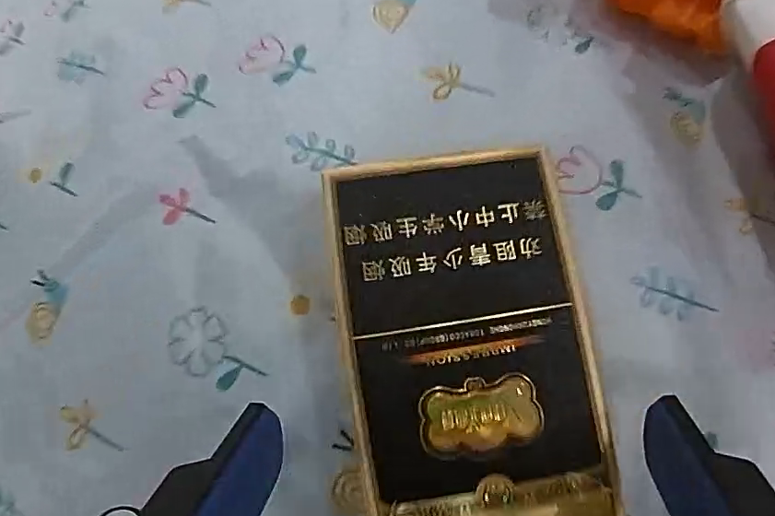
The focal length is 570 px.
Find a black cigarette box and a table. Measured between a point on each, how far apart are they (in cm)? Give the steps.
Black cigarette box: pixel (471, 358), depth ≈ 11.9 cm
Table: pixel (42, 206), depth ≈ 13.3 cm
Difference in the image plane ≈ 12.9 cm
Depth difference = 13.3 - 11.9 = 1.4 cm
Straight-line distance = √(difference in the image plane² + depth difference²) = √(12.9² + 1.4²) = 13.0 cm
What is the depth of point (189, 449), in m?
0.12
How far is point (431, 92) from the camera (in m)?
0.15
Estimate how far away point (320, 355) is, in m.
0.13
